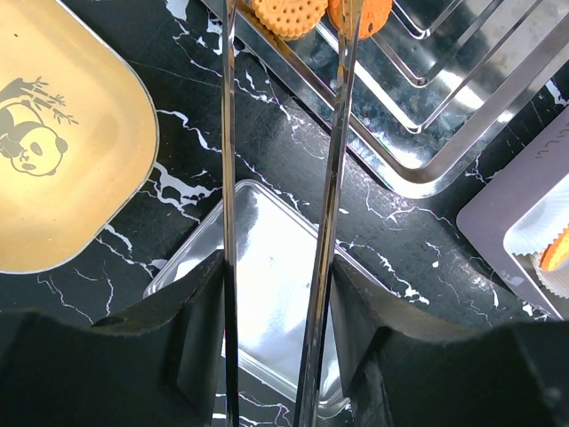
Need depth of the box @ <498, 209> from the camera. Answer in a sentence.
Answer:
From the viewpoint of this photo, the box @ <498, 209> is 9.6 inches away.
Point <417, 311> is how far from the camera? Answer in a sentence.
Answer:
Along the camera's viewing axis, point <417, 311> is 3.4 inches out.
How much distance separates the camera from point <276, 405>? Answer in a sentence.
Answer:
The distance from the camera to point <276, 405> is 11.6 inches.
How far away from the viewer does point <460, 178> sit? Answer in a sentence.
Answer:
Point <460, 178> appears at a camera distance of 10.5 inches.
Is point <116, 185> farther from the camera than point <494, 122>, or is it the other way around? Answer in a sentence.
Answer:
Comparing point <494, 122> and point <116, 185>, the more distant object is point <494, 122>.
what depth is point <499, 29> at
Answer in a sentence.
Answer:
The depth of point <499, 29> is 9.5 inches.
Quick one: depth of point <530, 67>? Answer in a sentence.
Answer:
Point <530, 67> has a depth from the camera of 9.7 inches.
